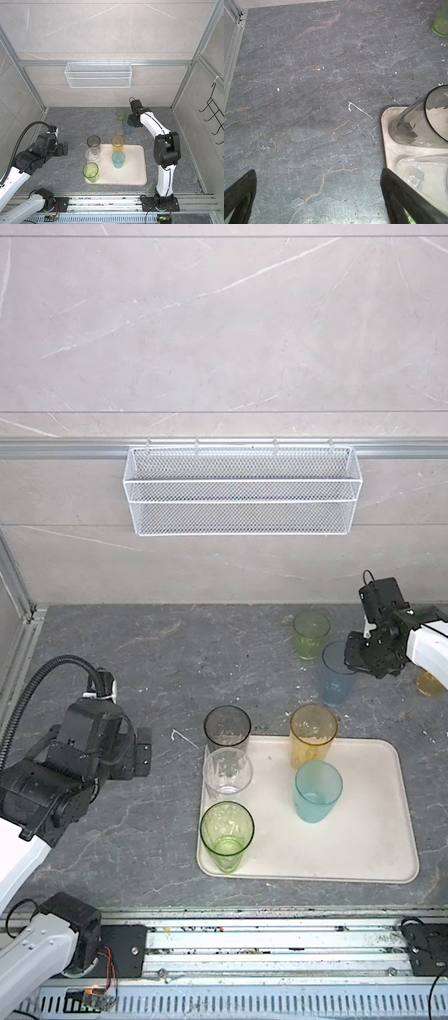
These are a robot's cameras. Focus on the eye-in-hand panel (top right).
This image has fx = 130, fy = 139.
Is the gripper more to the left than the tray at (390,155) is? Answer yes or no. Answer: yes
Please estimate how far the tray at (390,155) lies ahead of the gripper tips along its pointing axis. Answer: 14.3 centimetres more.
